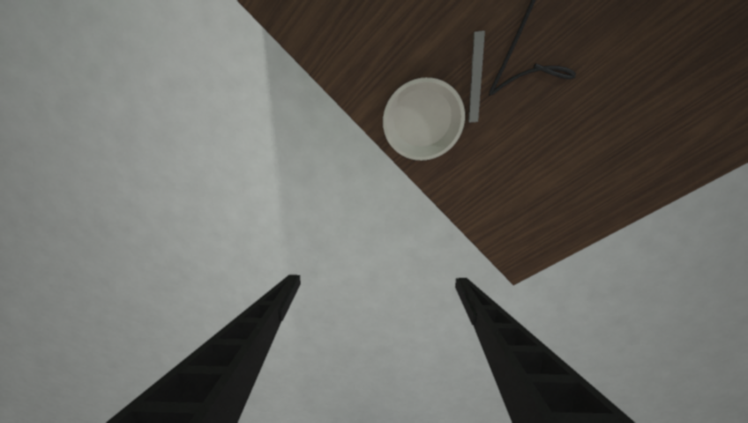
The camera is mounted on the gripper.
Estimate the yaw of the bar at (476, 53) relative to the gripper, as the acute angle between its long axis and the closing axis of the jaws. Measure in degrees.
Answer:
~84°
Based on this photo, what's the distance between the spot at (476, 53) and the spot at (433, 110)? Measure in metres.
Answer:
~0.06 metres
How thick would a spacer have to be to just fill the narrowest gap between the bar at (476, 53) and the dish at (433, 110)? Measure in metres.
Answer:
~0.01 metres
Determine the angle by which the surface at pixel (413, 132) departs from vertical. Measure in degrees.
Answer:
~90°
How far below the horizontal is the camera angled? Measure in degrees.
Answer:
~59°
